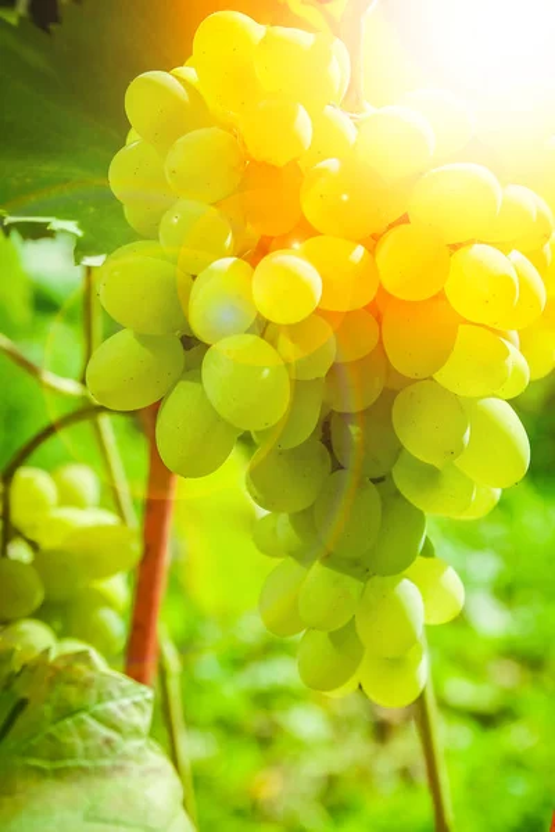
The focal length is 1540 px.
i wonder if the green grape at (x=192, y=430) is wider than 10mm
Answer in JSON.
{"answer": true}
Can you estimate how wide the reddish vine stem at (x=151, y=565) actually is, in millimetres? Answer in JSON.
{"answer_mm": 8}
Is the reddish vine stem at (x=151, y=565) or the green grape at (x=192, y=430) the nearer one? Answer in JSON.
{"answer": "green grape"}
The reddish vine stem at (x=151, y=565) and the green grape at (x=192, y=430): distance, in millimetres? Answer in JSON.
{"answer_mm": 138}
